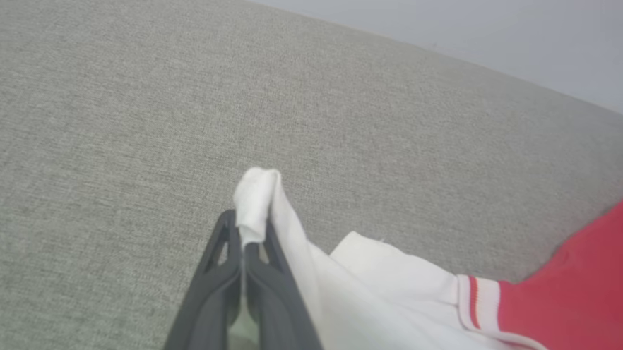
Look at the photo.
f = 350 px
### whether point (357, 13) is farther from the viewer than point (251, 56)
yes

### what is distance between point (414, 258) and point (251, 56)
I'd say 18.0 centimetres.

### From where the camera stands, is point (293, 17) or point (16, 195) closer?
It looks like point (16, 195) is nearer.

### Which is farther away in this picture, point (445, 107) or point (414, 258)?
Farther: point (445, 107)

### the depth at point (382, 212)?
That's 18.4 centimetres.

